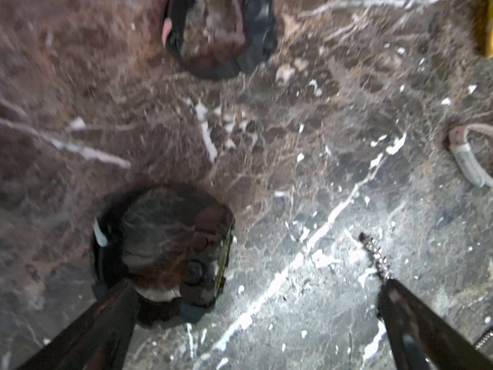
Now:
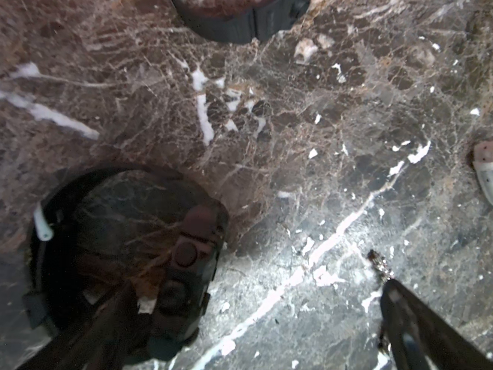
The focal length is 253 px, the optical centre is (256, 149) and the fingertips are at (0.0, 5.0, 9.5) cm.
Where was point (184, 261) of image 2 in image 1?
[198, 247]
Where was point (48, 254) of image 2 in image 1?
[105, 256]
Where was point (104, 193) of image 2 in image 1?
[139, 208]
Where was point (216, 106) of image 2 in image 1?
[216, 130]
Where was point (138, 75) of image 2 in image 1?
[155, 115]
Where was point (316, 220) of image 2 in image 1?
[309, 212]
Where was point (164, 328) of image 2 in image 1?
[190, 297]
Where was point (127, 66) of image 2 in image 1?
[146, 109]
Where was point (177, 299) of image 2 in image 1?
[196, 275]
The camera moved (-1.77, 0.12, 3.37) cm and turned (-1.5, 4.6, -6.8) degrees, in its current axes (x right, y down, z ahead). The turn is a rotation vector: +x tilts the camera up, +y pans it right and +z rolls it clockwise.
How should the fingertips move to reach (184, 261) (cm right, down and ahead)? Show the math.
In image 1: (198, 247)
Lens distortion: small
Without the rotation = (198, 247) rotated by (1.5, -4.6, 6.8) degrees = (166, 233)
Parallax in y = 233 - 261 = -28 px
Pixels from centre = 233 - 149 = 84 px
Depth = (focal length * move down - pixels from centre * move ahead) / parallax = (253 * 0.12 - 84 * 3.37) / (-28) = (30.36 - 283.08) / (-28) = -252.72 / (-28) = 9.0 cm
Right of the camera: about -2.6 cm
Down from the camera: about 3.7 cm
From the fingertips = (right, down, depth) - fingertips = (-2.6, 3.7, 9.0) - (0.0, 5.0, 9.5) = (-2.6, -1.3, -0.5) cm
Would the fingertips close on that exact spot? maybe
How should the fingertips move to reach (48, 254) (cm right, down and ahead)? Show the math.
In image 1: (105, 256)
Lens distortion: small, but non-square pixels can throw off triangulation
Depth by eye: about 10.3 cm
Right of the camera: about -8.5 cm
Down from the camera: about 4.0 cm
From the fingertips = (right, down, depth) - fingertips = (-8.5, 4.0, 10.3) - (0.0, 5.0, 9.5) = (-8.5, -1.0, 0.8) cm
Would the fingertips close on that exact spot? no
